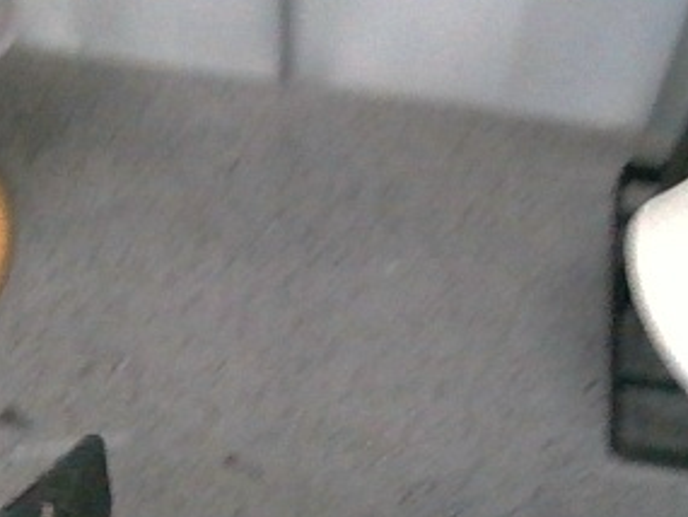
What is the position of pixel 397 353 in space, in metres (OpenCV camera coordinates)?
(0.019, 0.035, 0.351)

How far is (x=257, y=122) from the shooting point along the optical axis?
16.52 inches

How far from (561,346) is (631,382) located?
2.9 centimetres

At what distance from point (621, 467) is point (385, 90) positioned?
0.198 meters

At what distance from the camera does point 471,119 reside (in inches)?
16.66

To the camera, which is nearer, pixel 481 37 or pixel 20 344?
pixel 20 344

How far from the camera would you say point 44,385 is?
13.36 inches

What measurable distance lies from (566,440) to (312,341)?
0.096 m

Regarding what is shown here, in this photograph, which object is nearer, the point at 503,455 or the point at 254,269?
the point at 503,455

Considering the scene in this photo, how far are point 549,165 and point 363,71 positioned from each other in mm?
94

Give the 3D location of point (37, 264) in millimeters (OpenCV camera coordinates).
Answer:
(-119, 2, 371)

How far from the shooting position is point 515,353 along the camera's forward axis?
1.156 ft

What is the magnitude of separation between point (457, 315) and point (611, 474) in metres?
0.079

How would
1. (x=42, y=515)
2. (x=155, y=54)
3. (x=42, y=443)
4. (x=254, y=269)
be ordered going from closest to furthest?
(x=42, y=515) → (x=42, y=443) → (x=254, y=269) → (x=155, y=54)

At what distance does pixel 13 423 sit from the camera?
1.083 feet

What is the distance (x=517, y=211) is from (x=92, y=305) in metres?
0.172

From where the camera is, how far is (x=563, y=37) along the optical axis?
385 mm

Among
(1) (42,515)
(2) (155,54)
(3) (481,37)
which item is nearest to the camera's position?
(1) (42,515)

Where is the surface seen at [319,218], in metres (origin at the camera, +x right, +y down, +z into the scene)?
(-0.010, -0.016, 0.388)

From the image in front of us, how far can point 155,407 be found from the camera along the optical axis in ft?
1.102

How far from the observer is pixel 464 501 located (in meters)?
0.318

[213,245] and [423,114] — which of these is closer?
[213,245]

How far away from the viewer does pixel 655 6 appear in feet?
1.183
